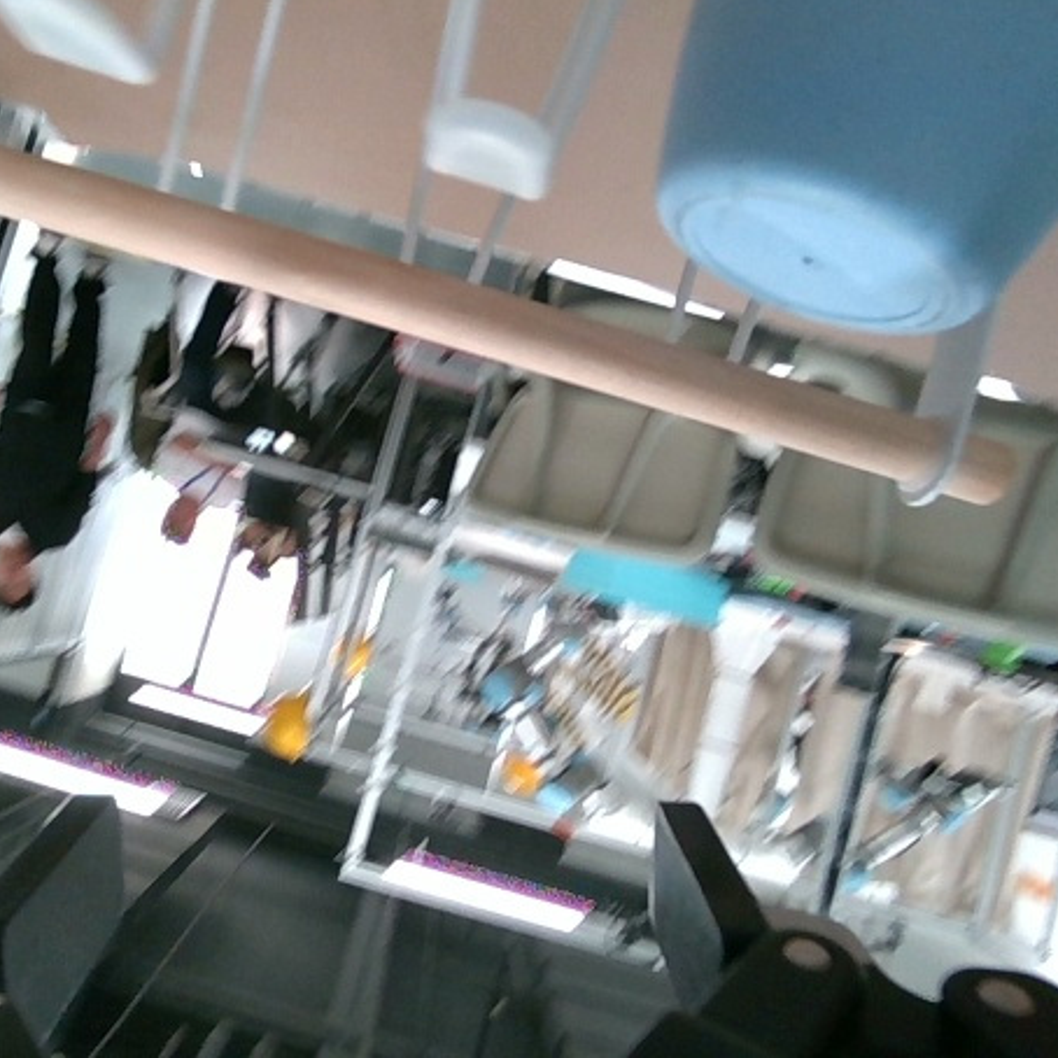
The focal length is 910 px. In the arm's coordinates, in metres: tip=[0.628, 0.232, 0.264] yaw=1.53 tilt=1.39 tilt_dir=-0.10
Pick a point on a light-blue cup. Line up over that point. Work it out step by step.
Light-blue cup: at (898, 108)
Going straight down, the gripper lands at: (543, 327)
Gap right in the image ≈ 0.033 m
Gap up in the image ≈ 0.064 m
Image right, in the arm's axes = (cos(yaw), sin(yaw)) = (cos(1.53), sin(1.53)) = (0.041, 0.999)
Image up, in the arm's axes = (-sin(yaw), cos(yaw)) = (-0.999, 0.041)
Move = gap right · image right + gap up · image up = 0.033 · (0.041, 0.999) + 0.064 · (-0.999, 0.041) = (-0.063, 0.036) m
Goal = tip + move = (0.628, 0.232) + (-0.063, 0.036) = (0.565, 0.268) m
Distance to move = √((-0.063)² + 0.036²) = 0.073 m
Lined up already (within 0.02 m)? 0.073 ≥ 0.02, so no
